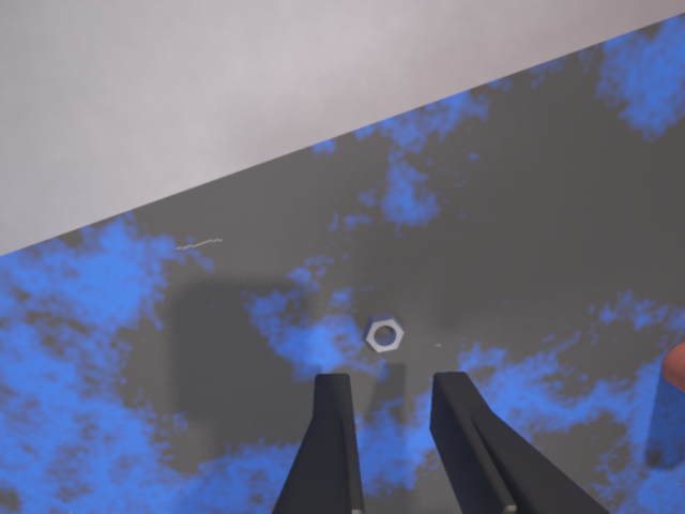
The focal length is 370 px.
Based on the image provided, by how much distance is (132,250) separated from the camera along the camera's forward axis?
0.13 meters

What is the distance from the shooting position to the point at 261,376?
151 millimetres

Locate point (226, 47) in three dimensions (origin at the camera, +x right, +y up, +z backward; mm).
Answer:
(-260, 468, -833)

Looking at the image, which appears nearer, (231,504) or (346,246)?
(346,246)

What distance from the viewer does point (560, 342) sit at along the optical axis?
0.513 ft

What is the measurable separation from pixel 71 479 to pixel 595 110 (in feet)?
0.83

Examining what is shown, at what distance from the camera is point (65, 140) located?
0.86 metres

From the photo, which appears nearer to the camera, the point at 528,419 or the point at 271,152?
the point at 528,419

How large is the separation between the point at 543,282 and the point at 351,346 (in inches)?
3.17

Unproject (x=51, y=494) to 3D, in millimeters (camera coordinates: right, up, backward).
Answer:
(-125, -102, -160)

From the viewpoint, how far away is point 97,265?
0.438 ft

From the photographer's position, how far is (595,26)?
87.3 centimetres

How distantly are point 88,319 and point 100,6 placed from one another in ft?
3.14

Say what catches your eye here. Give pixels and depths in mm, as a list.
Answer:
- nut (386, 341): 147 mm

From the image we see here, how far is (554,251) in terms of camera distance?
144mm

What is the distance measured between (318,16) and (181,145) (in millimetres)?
429

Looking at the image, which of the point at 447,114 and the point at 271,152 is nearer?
the point at 447,114

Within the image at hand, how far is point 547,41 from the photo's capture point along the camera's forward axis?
2.872 feet
